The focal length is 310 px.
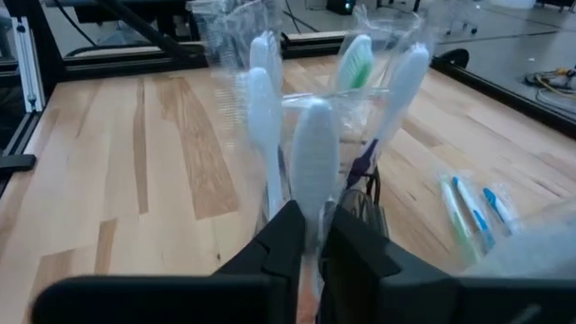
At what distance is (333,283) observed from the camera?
0.294 ft

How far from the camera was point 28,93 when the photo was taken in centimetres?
46.0

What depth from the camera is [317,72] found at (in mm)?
622

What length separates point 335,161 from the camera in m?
0.091

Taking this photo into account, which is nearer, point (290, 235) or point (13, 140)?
point (290, 235)

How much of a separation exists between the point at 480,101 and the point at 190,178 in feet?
1.662

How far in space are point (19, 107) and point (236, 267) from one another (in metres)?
0.582

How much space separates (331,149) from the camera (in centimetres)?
9.0

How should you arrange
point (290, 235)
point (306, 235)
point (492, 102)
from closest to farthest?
point (290, 235) → point (306, 235) → point (492, 102)

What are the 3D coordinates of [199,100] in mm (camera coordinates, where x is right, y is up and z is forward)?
(-147, 102, 507)

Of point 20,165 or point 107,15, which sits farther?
point 107,15

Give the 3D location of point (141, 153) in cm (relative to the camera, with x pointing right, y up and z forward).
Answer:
(-18.5, 1.1, 38.5)

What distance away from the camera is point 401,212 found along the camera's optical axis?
0.322 meters

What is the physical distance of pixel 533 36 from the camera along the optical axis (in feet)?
13.483

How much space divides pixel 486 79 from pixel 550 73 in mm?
3368

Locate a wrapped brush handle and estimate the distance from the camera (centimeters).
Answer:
(314,160), 9.1 centimeters

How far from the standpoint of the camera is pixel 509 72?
3.064m

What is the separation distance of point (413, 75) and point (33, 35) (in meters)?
0.600
